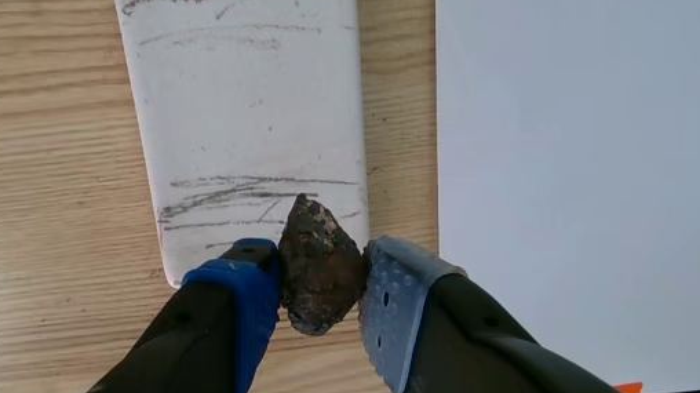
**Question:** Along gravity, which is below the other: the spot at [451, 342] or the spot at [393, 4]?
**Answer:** The spot at [393, 4]

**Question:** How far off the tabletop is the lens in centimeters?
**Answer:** 15.8 centimetres

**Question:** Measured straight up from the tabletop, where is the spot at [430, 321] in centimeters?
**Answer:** 6.1 centimetres

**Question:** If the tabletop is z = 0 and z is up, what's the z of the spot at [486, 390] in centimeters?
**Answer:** 7.8 centimetres

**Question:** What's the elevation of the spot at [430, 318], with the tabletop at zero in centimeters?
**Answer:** 6.1 centimetres

